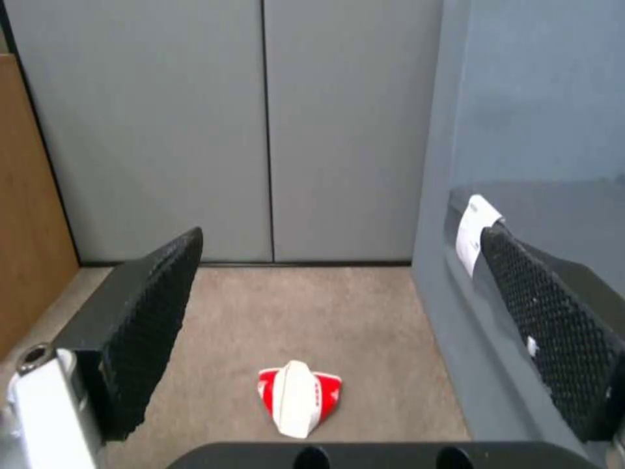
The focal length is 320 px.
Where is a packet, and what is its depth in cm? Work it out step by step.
Location: (298, 398)
Endpoints: (257, 384), (331, 414)
Size in the image = √((331 - 257)² + (414 - 384)²) = 80 px
Real size ≈ 14.9 cm
Distance from the camera = focal length × real size / size in the image = 320 × 14.9 / 80 = 59.6 cm
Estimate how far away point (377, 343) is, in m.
0.753
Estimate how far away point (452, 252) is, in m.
0.581
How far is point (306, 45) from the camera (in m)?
0.738
